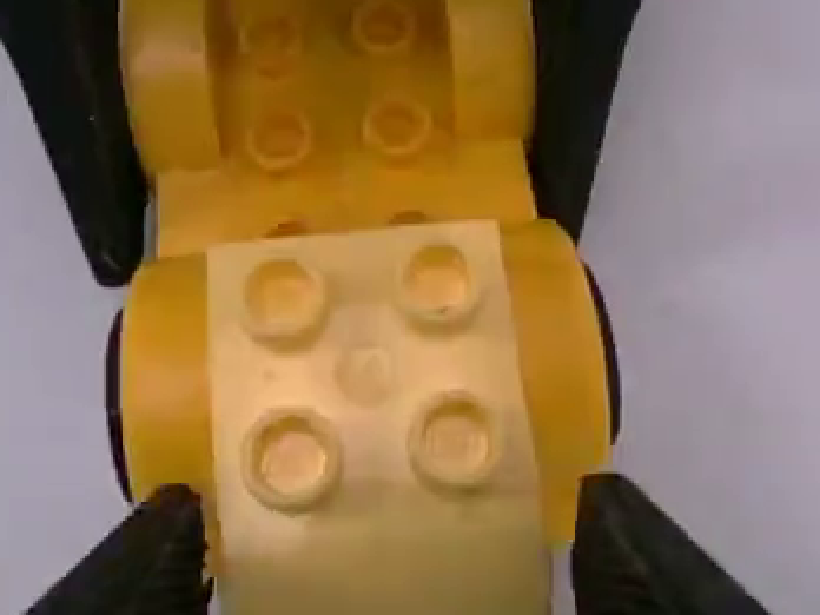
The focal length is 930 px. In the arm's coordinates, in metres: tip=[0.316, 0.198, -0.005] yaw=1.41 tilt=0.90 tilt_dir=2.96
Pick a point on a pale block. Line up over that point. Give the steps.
Pale block: at (378, 368)
Where the gripper would land: (396, 531)
Error right in the image ≈ -0.003 m
Error up in the image ≈ 0.016 m
Image right, in the arm's axes = (cos(yaw), sin(yaw)) = (cos(1.41), sin(1.41)) = (0.160, 0.987)
Image up, in the arm's axes = (-sin(yaw), cos(yaw)) = (-0.987, 0.160)
Move = error right · image right + error up · image up = -0.003 · (0.160, 0.987) + 0.016 · (-0.987, 0.160) = (-0.016, 0.000) m
Goal = tip + move = (0.316, 0.198) + (-0.016, 0.000) = (0.300, 0.198) m
Length of the move = √((-0.016)² + 0.000²) = 0.016 m
Lined up already (within 0.02 m)? 0.016 < 0.02, so yes
